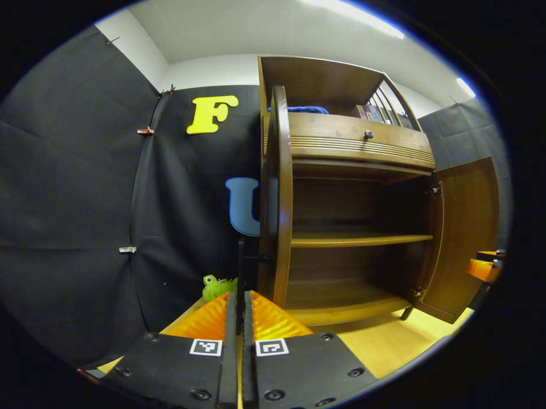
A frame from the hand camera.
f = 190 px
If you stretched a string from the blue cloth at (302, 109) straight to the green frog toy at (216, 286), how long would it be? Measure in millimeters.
about 689 millimeters

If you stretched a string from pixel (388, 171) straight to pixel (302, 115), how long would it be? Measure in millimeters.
about 319 millimeters

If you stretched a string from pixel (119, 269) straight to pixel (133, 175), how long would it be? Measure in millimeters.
about 546 millimeters

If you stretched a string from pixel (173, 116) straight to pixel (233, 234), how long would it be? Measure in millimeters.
about 891 millimeters

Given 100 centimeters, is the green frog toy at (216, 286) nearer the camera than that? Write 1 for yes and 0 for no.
1

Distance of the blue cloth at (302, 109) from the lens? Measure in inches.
about 19.6 inches

